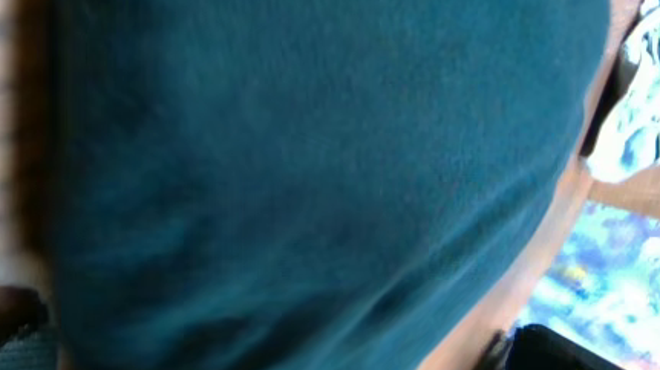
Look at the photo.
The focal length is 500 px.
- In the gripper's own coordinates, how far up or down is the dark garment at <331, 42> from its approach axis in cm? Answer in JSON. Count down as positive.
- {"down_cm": -5.5}
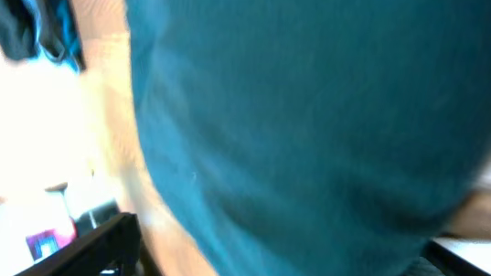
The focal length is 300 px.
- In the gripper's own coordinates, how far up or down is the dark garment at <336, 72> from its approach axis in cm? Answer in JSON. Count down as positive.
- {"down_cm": -5.0}
